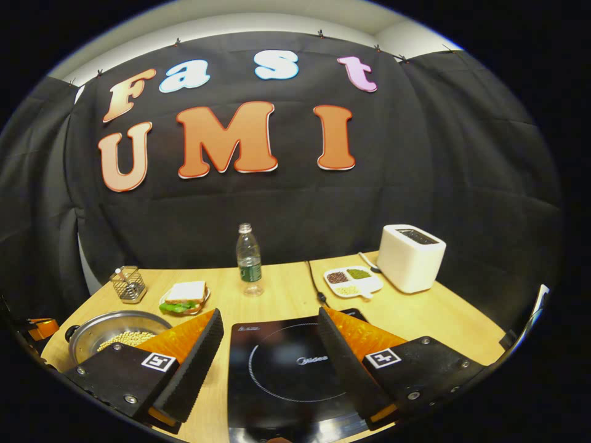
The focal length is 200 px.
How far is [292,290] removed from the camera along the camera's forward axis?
543mm

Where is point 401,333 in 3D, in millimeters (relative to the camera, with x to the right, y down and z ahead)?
(247, 271, 320)

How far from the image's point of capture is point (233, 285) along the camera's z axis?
0.569 m

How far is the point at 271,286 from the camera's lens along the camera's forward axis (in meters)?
0.568

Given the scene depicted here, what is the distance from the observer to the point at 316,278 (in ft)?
1.967

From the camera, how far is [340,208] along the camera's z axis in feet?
2.564

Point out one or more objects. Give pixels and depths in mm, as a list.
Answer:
- induction cooktop (285, 368): 228 mm
- table (278, 295): 518 mm

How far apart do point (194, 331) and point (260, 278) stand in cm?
42.4

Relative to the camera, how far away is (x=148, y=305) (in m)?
0.413

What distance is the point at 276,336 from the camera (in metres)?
0.305

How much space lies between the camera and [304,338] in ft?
0.990

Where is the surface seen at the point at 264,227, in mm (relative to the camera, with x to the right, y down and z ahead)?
(-118, 25, 743)

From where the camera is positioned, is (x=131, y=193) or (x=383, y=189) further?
(x=383, y=189)

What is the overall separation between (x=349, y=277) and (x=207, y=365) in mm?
540

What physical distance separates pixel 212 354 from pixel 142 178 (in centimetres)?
78.5

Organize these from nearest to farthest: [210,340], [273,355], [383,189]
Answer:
[210,340], [273,355], [383,189]

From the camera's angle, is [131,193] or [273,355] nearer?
[273,355]

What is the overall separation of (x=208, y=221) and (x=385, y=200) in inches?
29.55
